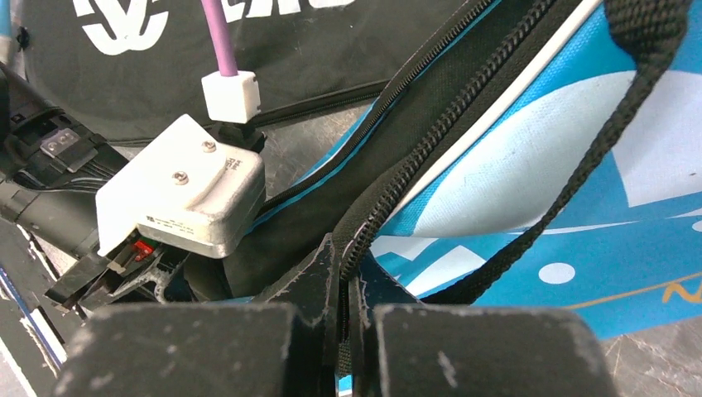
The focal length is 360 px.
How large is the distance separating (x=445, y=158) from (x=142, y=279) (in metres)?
0.146

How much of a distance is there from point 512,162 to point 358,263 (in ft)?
0.185

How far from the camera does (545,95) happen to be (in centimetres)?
9.9

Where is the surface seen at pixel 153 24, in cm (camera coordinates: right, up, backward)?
(-16.6, 14.9, -30.1)

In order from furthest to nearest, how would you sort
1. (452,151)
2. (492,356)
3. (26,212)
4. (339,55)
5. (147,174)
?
(339,55) → (26,212) → (147,174) → (452,151) → (492,356)

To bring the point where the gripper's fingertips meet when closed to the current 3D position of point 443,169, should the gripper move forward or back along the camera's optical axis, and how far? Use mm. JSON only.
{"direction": "back", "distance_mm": 40}

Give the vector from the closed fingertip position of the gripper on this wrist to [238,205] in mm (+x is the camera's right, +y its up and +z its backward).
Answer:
(-41, 15, 13)

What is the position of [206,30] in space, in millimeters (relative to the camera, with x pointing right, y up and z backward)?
(-115, 137, -288)

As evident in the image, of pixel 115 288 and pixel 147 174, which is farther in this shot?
pixel 115 288

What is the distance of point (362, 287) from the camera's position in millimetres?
88

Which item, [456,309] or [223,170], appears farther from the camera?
[223,170]

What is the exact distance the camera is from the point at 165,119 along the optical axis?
305 millimetres

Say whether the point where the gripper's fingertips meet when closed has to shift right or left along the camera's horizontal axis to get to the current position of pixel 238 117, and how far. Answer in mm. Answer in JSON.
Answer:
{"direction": "left", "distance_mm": 45}

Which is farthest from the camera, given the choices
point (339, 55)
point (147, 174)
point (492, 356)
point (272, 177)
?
point (272, 177)

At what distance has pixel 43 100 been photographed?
0.566 feet

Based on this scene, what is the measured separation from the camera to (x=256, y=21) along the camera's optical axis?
276mm

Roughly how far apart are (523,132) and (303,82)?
206 mm

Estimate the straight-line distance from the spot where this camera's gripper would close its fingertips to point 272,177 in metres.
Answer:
0.170

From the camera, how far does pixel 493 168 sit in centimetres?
11.0

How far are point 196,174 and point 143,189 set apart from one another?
0.022 meters

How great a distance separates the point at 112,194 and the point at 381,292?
0.114m

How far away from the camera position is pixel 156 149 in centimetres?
13.4

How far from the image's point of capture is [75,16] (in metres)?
0.321

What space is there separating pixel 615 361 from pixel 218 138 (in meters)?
0.283

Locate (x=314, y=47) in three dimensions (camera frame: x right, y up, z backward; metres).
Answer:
(-0.027, 0.116, -0.272)

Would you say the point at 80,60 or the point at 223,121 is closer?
the point at 223,121

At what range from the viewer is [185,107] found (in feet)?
0.979
